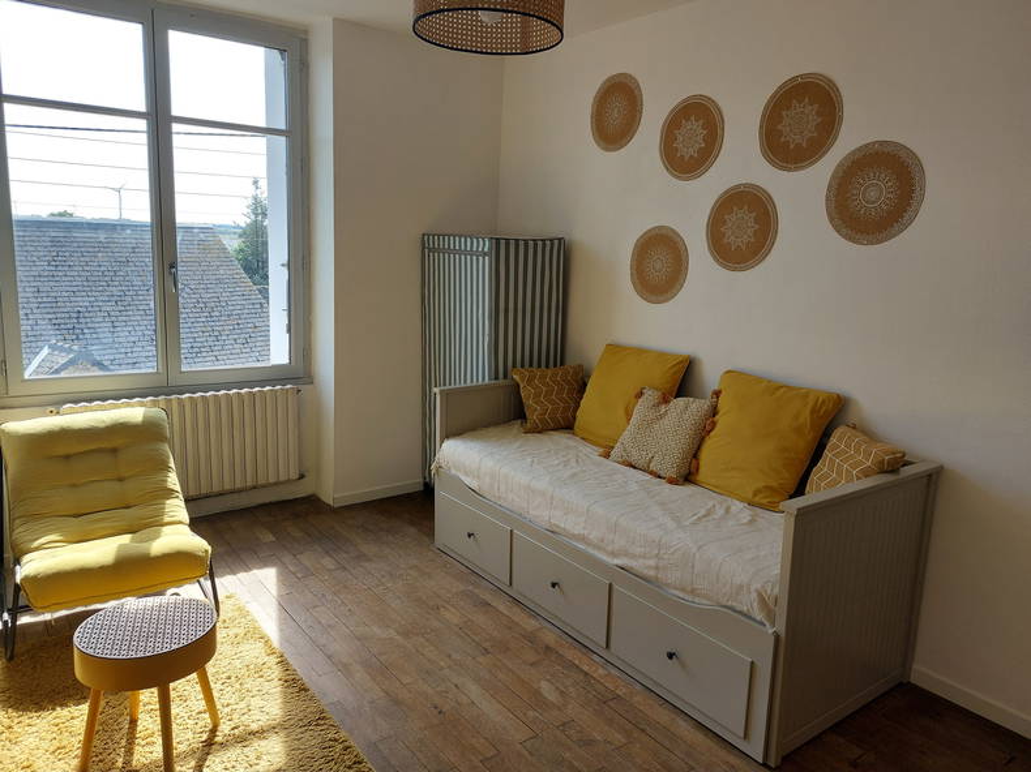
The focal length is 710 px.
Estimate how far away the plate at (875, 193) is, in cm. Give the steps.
Opposite edges: (875, 140), (875, 245)
Physical size ~ 39.2 cm
Size in the image = 245 - 140 = 105 px
Depth = focal length * physical size / size in the image = 710 * 39.2 / 105 = 265.1 cm
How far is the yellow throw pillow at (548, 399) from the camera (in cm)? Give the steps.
Opposite edges: (511, 378), (585, 378)
Physical size ~ 39.8 cm
Size in the image = 585 - 511 = 74 px
Depth = focal length * physical size / size in the image = 710 * 39.8 / 74 = 381.9 cm
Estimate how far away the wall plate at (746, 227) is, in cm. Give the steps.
Opposite edges: (741, 183), (741, 271)
Physical size ~ 38.8 cm
Size in the image = 271 - 183 = 88 px
Depth = focal length * physical size / size in the image = 710 * 38.8 / 88 = 313.0 cm
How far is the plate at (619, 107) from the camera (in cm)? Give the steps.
Opposite edges: (616, 73), (616, 151)
Physical size ~ 40.5 cm
Size in the image = 151 - 73 = 78 px
Depth = focal length * physical size / size in the image = 710 * 40.5 / 78 = 368.7 cm
